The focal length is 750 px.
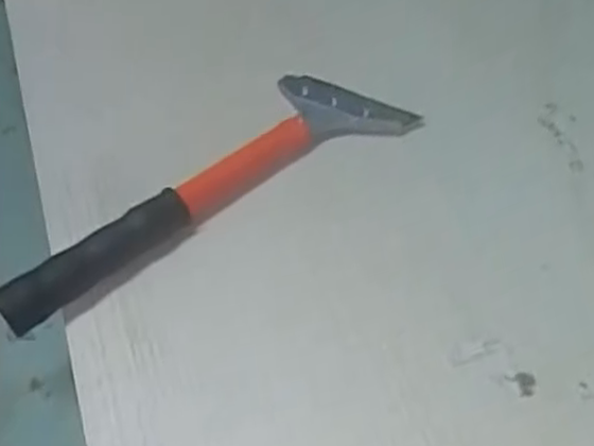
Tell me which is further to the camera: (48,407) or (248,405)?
(48,407)

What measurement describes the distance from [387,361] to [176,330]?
11.8cm

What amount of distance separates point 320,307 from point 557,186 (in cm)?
16.4

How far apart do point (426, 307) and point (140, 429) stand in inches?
6.41

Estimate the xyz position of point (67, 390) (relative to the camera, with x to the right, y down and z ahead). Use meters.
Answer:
(-0.139, 0.101, 0.455)

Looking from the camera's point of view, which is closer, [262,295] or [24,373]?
[262,295]

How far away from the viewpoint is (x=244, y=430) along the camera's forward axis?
37.8 cm

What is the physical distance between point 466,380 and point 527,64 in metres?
0.251

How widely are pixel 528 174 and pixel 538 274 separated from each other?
7.2cm

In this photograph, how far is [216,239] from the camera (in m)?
0.454

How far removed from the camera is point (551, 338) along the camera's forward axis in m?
0.386

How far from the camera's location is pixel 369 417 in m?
0.372

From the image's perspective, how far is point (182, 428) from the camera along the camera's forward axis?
381 millimetres

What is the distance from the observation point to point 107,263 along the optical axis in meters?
0.432

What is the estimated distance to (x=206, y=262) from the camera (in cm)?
44.4

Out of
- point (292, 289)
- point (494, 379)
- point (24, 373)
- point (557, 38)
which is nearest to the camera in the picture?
point (494, 379)

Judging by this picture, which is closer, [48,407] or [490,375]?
[490,375]

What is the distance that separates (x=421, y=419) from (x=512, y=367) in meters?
0.054

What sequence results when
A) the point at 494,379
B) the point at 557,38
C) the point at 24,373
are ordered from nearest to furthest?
the point at 494,379 → the point at 24,373 → the point at 557,38

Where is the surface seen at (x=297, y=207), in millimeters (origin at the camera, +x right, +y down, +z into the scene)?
(0, -9, 460)

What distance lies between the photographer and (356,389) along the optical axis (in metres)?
0.382

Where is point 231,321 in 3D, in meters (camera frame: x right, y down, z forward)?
(-0.036, 0.055, 0.419)

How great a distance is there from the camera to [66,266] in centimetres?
42.8
